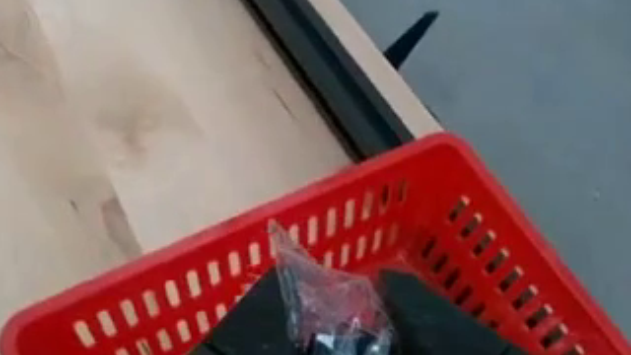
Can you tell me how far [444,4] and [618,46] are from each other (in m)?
0.434

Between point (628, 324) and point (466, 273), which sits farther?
point (628, 324)

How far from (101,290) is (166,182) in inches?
3.62

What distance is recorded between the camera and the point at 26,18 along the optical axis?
0.998 feet

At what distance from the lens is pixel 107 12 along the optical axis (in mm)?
311

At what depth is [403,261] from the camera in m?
0.247

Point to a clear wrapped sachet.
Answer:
(334,354)

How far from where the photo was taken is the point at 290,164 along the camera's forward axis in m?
0.273

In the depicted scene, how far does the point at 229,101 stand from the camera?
28.8cm

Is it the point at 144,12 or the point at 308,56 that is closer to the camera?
the point at 308,56

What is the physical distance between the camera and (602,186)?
4.489ft

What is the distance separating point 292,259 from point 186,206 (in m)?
0.156

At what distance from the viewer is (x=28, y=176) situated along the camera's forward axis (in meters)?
0.257

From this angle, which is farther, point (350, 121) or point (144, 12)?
point (144, 12)

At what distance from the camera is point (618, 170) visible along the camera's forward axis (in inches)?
54.98

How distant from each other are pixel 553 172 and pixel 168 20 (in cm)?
120.7

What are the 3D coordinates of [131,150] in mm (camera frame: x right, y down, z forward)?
(-79, -11, 269)

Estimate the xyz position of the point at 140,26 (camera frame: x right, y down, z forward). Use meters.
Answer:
(-0.085, -0.073, 0.308)
